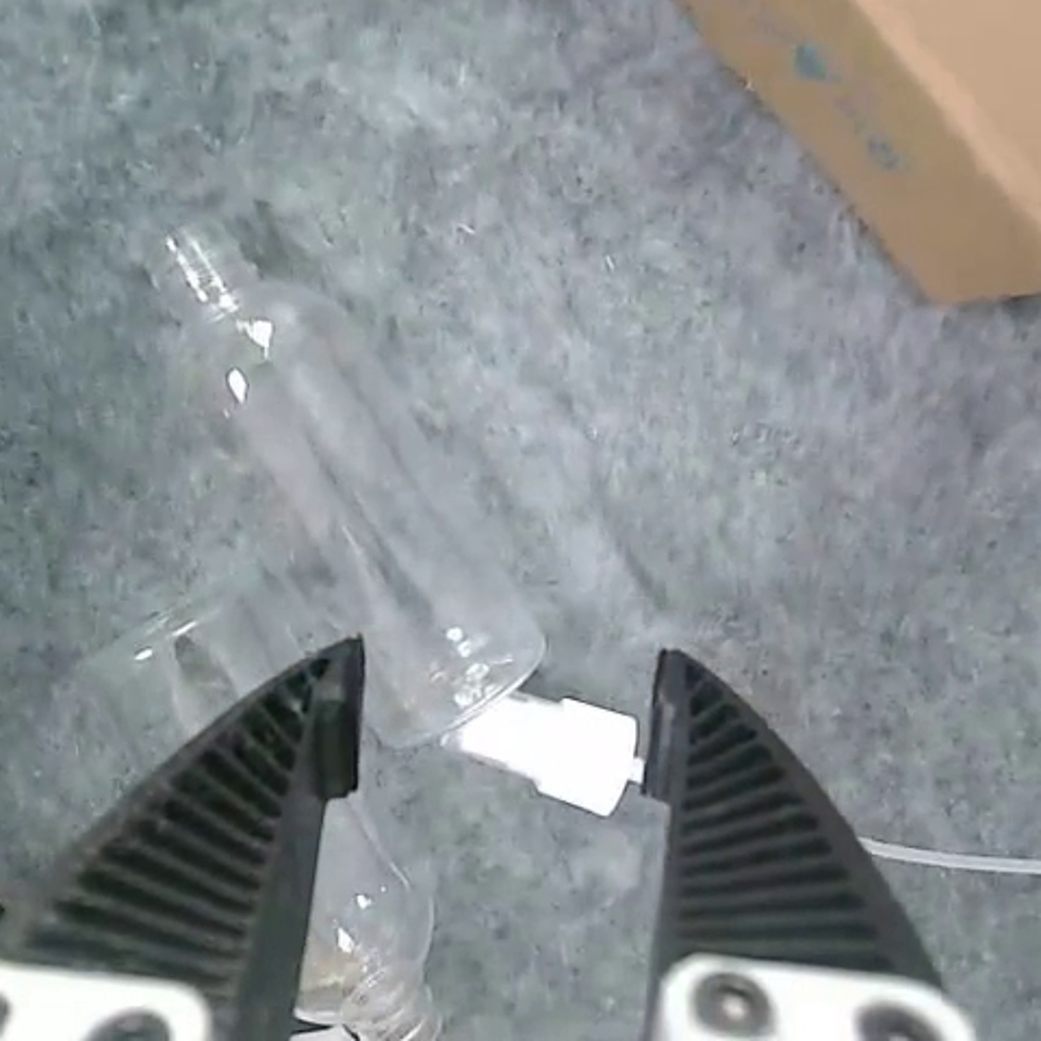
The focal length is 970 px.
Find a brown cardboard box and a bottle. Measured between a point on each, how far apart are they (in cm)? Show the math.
Brown cardboard box: pixel (979, 124), depth ≈ 17.4 cm
Bottle: pixel (274, 358), depth ≈ 22.3 cm
Gap across the image ≈ 13.9 cm
Depth gap = 22.3 - 17.4 = 4.9 cm
Straight-line distance = sqrt(gap across the image^2 + depth gap^2) = sqrt(13.9^2 + 4.9^2) = 14.7 cm
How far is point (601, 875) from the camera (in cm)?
24.0
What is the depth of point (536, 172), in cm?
22.2
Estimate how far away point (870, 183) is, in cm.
21.0
